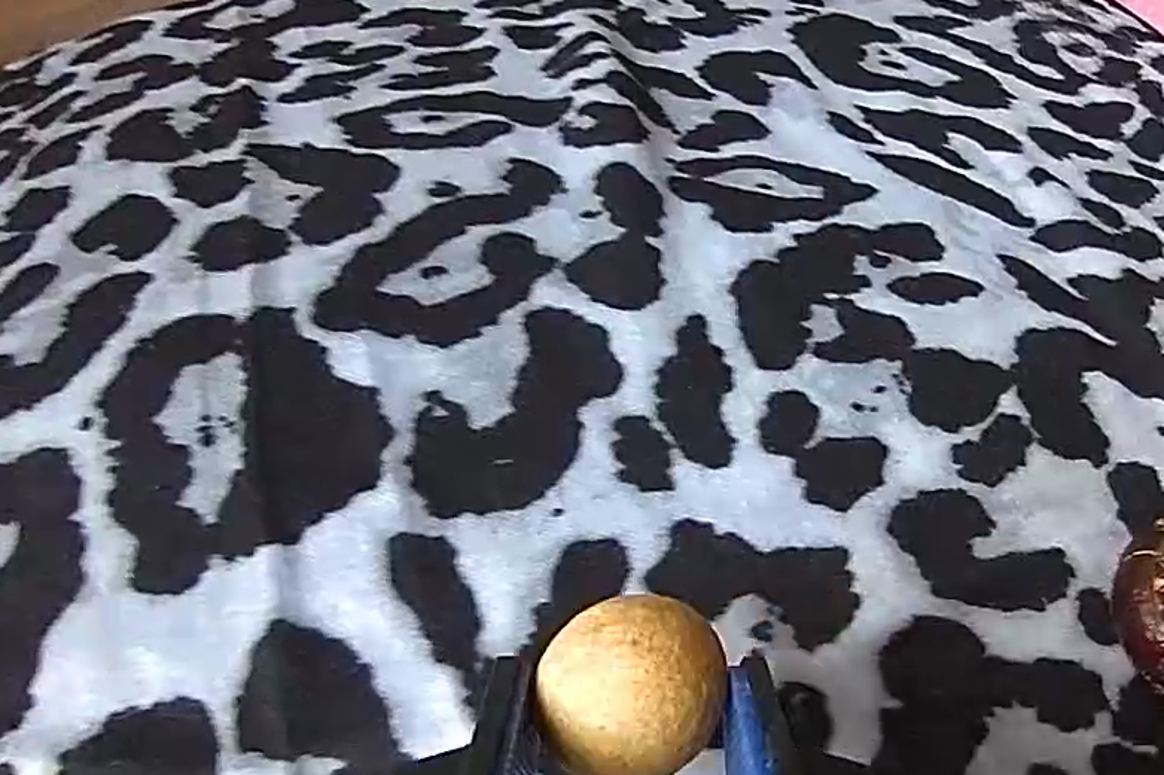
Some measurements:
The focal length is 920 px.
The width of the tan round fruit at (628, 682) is 1 inch.
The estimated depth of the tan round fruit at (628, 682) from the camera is 4 inches.
